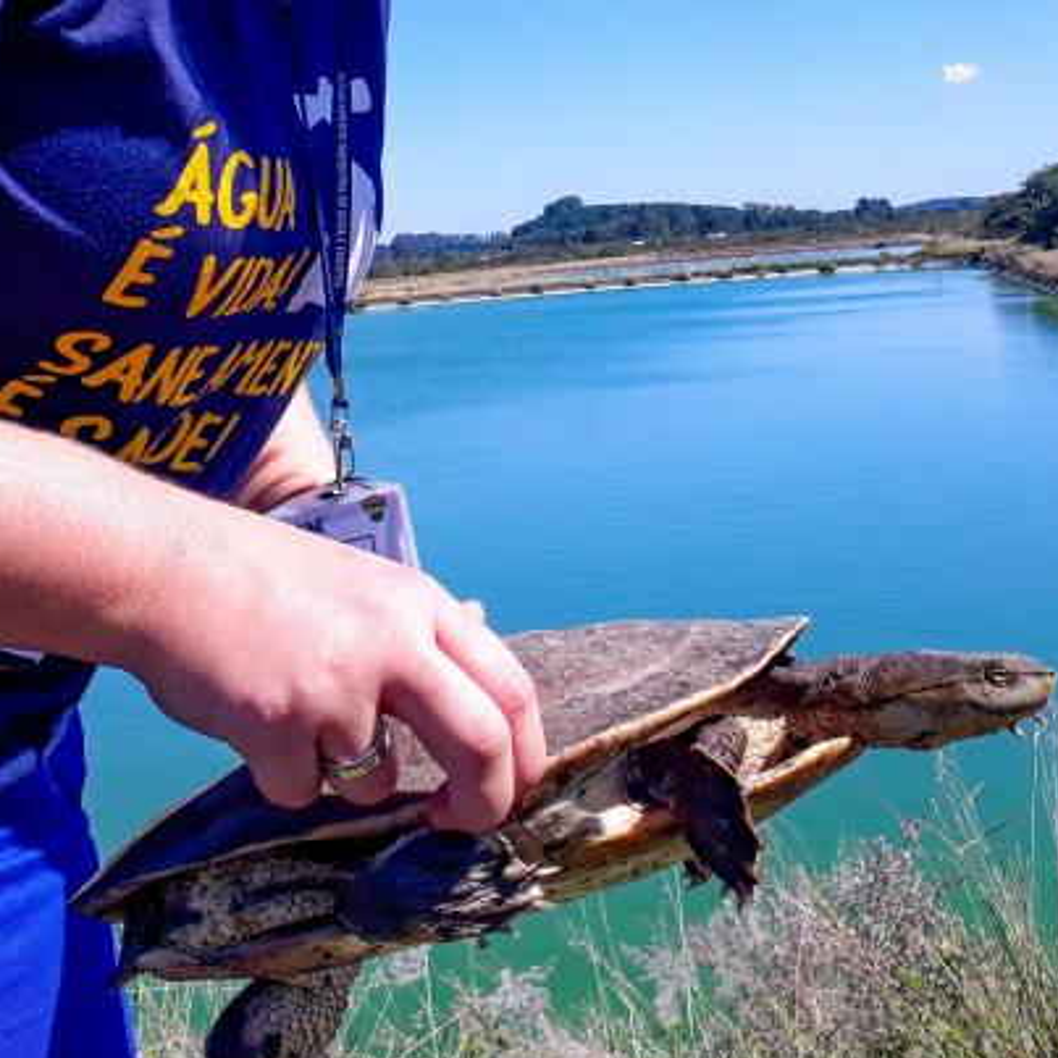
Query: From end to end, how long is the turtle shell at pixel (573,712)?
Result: I'd guess 29.0 cm.
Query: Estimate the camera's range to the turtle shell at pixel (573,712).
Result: 91.9 cm from the camera.
